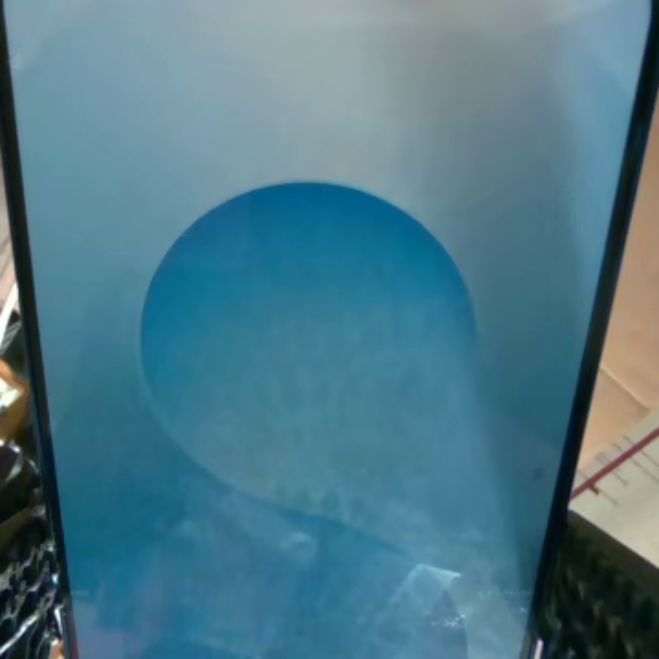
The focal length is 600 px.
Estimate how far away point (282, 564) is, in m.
0.084
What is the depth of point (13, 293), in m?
0.613
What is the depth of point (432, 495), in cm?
7.9
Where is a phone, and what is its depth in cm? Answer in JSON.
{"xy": [321, 176], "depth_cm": 6.6}
